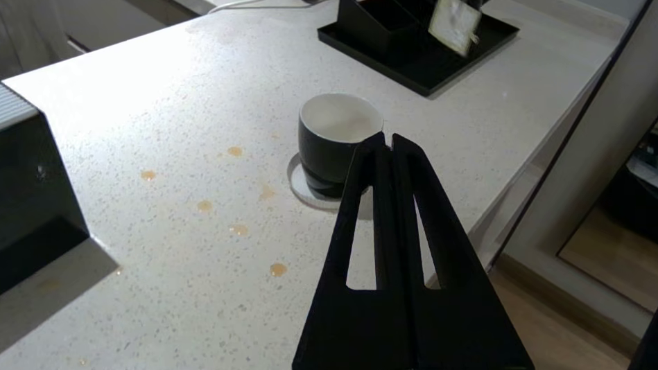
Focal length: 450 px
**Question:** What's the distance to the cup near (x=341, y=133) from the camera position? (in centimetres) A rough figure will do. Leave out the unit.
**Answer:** 48

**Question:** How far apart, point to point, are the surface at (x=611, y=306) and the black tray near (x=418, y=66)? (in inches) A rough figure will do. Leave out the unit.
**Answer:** 42

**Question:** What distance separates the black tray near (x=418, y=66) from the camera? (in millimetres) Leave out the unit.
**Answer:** 761

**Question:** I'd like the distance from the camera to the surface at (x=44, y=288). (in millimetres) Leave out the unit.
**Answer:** 423

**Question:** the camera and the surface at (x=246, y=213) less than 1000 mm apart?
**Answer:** Yes

